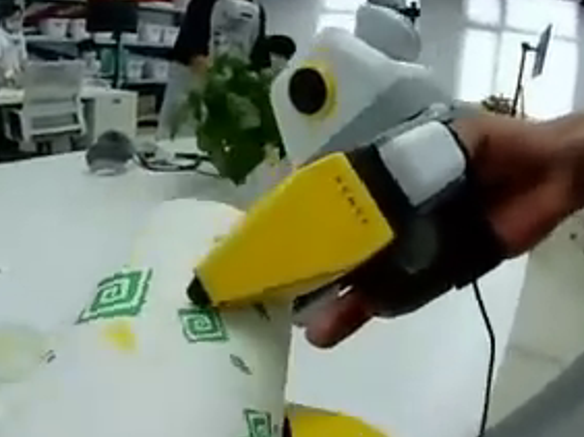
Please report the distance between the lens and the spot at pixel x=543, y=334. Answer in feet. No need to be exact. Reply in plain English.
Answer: It's about 7 feet away.
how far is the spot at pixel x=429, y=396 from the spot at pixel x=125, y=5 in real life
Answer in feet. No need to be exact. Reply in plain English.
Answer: They're about 15 feet apart.
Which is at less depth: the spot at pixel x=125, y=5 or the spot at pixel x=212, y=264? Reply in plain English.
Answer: The spot at pixel x=212, y=264, it seems.
